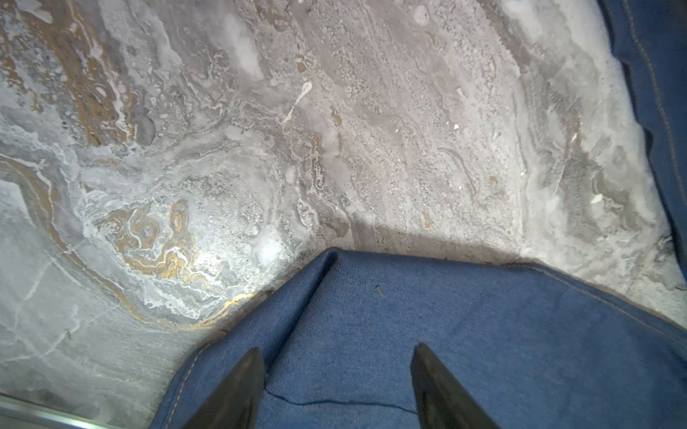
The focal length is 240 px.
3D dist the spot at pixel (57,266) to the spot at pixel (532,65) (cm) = 33.6
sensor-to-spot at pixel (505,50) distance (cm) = 17.1
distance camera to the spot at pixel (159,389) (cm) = 16.4
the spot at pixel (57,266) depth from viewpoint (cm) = 13.9
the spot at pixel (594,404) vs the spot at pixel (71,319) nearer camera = spot at pixel (71,319)
